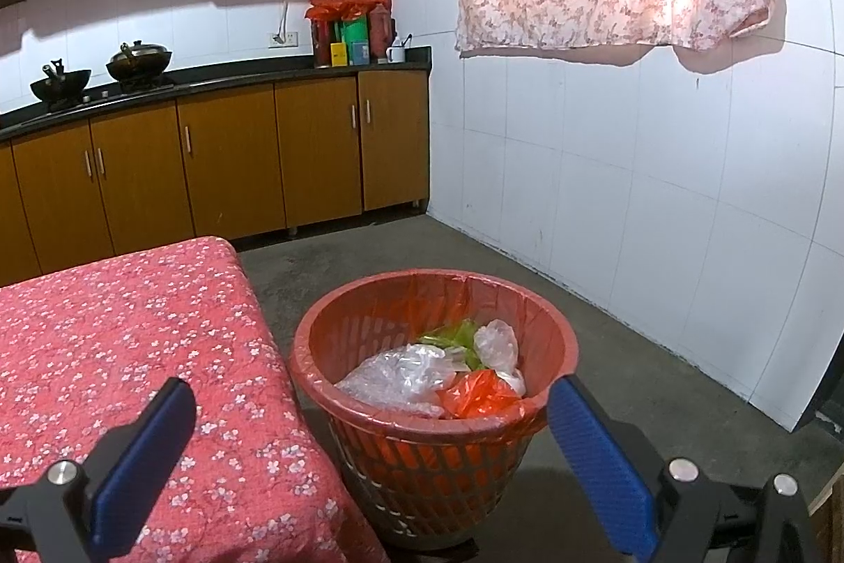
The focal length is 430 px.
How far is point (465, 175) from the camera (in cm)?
185.3
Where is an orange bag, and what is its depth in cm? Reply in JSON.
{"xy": [481, 392], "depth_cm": 36.9}
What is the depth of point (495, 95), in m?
1.541
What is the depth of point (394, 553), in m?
0.440
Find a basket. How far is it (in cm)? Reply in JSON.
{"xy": [419, 477], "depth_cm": 34.2}
